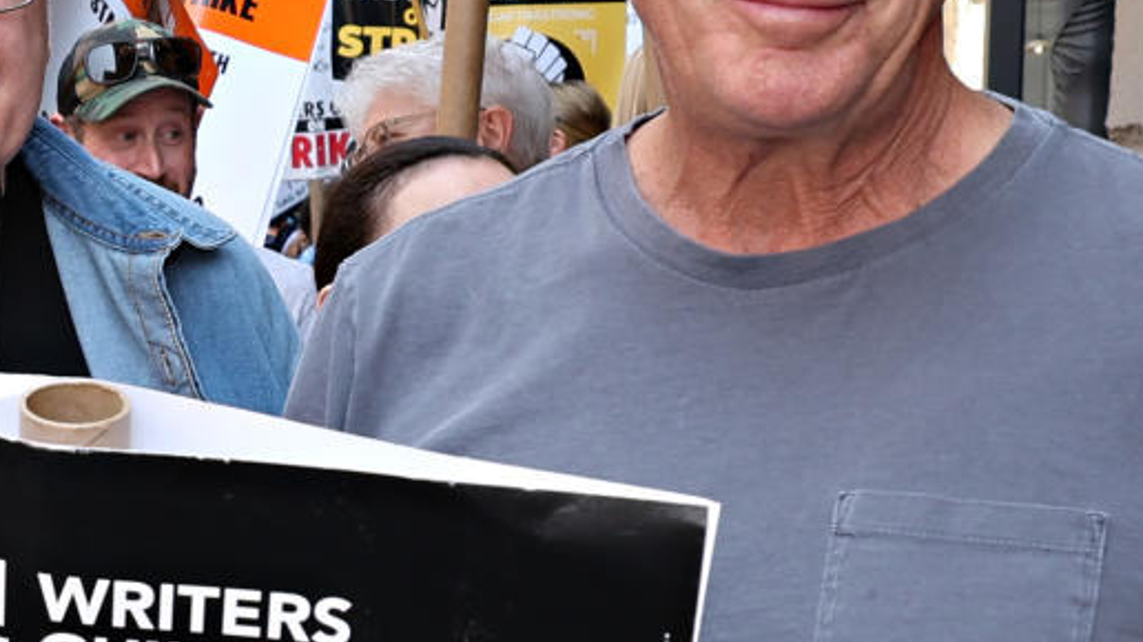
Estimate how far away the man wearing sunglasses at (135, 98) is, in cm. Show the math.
Edges: (139, 19), (139, 177)
Physical size ≈ 28.3 cm
Size in pixels = 177 - 19 = 158 px
Focal length ≈ 2880 px
Distance = focal length · physical size / size in pixels = 2880 · 28.3 / 158 = 515.8 cm
